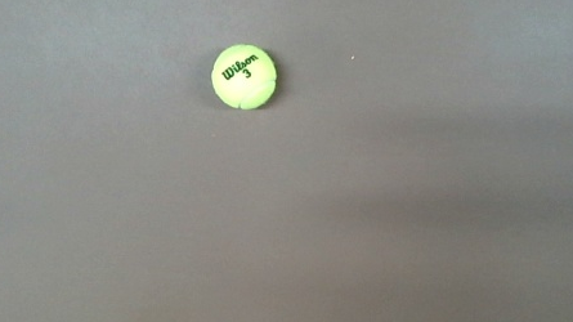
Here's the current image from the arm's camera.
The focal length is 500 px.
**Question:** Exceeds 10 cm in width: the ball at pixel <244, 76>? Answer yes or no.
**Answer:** no

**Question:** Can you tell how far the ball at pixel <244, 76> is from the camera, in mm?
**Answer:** about 514 mm

